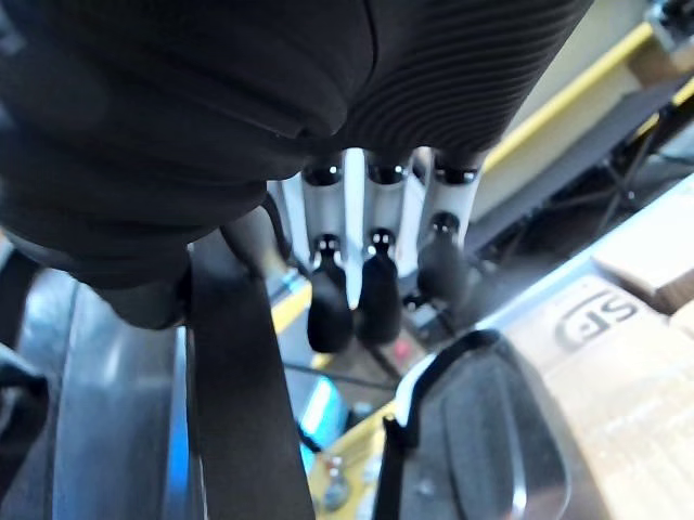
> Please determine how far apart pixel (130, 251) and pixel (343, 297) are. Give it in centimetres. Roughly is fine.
~6 cm
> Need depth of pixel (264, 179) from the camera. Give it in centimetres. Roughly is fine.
Roughly 7 cm from the viewpoint.
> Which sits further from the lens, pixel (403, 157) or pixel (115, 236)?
Probably pixel (403, 157).
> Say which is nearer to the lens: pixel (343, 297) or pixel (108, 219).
The closer one is pixel (108, 219).
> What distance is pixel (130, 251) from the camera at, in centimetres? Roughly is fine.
Around 7 cm.
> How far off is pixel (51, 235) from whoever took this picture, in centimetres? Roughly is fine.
It's about 6 cm away.
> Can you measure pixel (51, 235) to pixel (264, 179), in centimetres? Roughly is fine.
About 4 cm apart.
